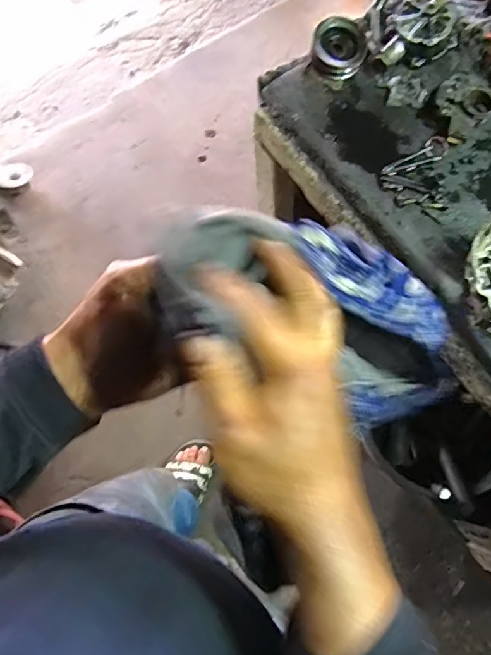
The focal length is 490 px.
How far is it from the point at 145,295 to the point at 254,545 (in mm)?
174

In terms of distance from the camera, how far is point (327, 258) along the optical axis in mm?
344

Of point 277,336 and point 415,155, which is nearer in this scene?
point 277,336

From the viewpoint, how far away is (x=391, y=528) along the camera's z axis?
1.261 meters

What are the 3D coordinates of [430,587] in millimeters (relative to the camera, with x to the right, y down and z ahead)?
(447, 614, 1186)

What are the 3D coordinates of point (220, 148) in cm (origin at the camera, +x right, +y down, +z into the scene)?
(-7.7, -60.2, 162.5)

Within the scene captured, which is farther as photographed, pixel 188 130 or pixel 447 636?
pixel 188 130

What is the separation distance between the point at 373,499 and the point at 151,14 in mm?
2370

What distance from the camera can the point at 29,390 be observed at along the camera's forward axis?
33.6cm

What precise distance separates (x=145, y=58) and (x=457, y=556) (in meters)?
2.112

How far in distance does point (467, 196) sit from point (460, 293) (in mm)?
139

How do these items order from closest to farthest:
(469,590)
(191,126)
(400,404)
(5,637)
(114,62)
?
(5,637), (400,404), (469,590), (191,126), (114,62)

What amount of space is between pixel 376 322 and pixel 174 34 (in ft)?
7.046

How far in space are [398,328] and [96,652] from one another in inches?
9.45

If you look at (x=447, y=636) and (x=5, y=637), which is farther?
(x=447, y=636)

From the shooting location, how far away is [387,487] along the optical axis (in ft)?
4.200

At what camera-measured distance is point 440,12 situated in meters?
0.608

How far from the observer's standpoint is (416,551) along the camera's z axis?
1223mm

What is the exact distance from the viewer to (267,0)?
6.788 ft

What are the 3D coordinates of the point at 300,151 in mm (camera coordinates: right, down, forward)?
(79, -250, 671)

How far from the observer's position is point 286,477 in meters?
0.261

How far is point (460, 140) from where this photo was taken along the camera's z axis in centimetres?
60.8

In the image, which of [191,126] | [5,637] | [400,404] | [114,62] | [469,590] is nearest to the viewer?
[5,637]
